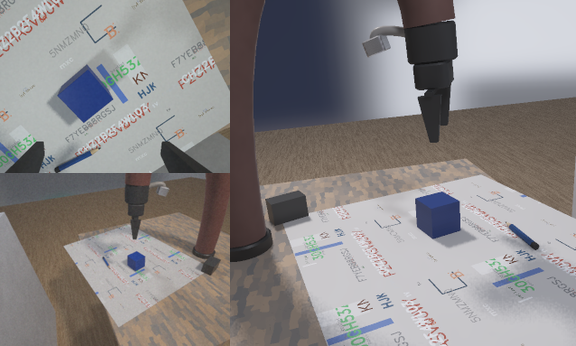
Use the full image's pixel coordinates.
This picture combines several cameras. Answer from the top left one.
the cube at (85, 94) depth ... 9.4 inches
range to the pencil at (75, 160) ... 12.2 inches
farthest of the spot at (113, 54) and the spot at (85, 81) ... The spot at (113, 54)
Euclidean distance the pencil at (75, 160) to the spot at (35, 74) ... 6.4 inches
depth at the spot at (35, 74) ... 10.7 inches
